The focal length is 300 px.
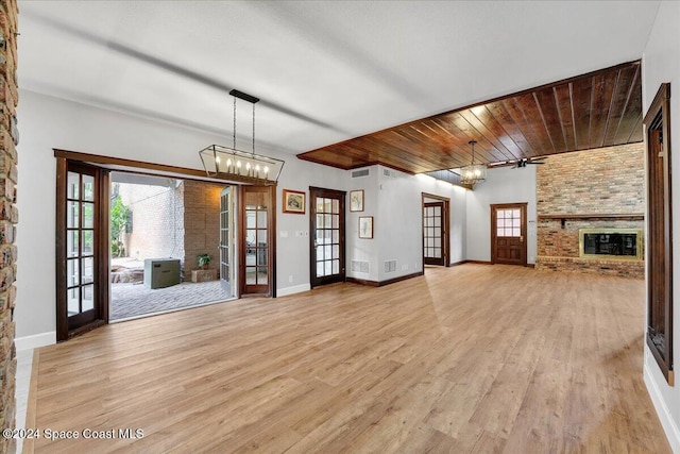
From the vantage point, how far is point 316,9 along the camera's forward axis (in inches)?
77.7

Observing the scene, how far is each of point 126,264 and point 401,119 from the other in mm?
9020

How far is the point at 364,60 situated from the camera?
8.39 ft

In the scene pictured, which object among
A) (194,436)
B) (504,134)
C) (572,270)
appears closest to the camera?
(194,436)

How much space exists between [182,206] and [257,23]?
252 inches

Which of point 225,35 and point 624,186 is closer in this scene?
point 225,35

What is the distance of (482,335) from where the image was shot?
335 centimetres

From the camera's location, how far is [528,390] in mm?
2227

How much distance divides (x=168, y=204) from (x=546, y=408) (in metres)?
9.19

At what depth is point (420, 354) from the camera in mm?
2850

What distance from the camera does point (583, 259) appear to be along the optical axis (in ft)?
25.9

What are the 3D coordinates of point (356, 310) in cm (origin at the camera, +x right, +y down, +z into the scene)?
(24, 124, 438)

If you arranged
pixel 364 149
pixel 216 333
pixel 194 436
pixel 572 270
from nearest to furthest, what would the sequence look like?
pixel 194 436 → pixel 216 333 → pixel 364 149 → pixel 572 270

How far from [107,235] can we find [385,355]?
12.5ft

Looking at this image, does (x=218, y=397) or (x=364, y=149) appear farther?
(x=364, y=149)

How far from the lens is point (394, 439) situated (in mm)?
1714

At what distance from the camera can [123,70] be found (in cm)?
275

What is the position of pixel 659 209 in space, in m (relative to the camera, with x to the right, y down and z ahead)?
(2.31, -0.12, 2.13)

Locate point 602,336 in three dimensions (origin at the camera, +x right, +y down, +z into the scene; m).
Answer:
(2.96, 1.23, 3.32)

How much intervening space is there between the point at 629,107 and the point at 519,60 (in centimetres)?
204

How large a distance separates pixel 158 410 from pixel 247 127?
11.5ft

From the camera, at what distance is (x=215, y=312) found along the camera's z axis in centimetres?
439
